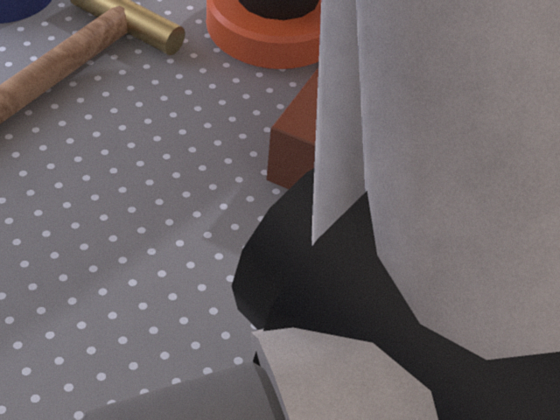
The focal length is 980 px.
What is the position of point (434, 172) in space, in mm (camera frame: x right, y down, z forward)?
(38, -9, 242)

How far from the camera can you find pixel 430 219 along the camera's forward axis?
0.247 meters

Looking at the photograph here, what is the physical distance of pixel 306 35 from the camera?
2.672 ft

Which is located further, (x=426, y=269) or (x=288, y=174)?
(x=288, y=174)

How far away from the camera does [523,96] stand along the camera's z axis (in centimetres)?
22.7

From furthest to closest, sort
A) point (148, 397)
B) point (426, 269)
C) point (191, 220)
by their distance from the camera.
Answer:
point (191, 220) → point (148, 397) → point (426, 269)

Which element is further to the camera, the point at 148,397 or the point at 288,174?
the point at 288,174

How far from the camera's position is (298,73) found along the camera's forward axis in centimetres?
83.4

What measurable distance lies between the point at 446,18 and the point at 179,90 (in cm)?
59.6

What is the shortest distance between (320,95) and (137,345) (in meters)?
0.331

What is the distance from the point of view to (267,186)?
2.436ft

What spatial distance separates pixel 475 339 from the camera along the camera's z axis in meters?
0.250

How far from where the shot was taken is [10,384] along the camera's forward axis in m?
0.612

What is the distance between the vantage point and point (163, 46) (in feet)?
2.704

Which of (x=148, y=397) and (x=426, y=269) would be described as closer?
(x=426, y=269)

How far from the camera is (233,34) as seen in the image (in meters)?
0.819

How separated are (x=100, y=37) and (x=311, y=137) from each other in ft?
0.750

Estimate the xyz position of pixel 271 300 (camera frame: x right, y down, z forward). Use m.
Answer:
(-0.004, 0.042, 0.451)

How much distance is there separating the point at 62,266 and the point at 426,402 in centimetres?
46.5

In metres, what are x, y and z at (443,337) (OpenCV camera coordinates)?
(0.042, 0.033, 0.255)

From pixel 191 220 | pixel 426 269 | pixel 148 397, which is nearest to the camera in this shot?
pixel 426 269

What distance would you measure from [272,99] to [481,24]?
1.936 ft

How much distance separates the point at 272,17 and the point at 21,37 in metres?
0.219
